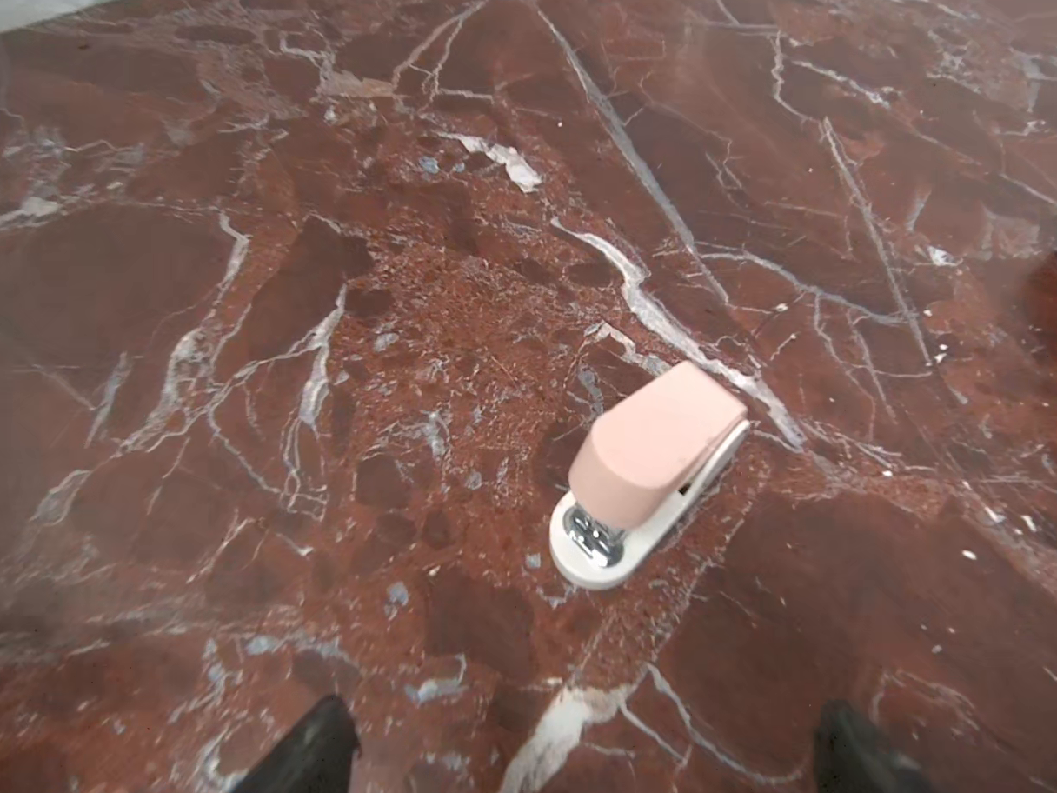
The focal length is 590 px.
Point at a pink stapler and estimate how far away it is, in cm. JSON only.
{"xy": [658, 448], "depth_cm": 13.8}
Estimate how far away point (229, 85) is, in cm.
27.5
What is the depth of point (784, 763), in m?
0.147
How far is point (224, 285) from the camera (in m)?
0.214
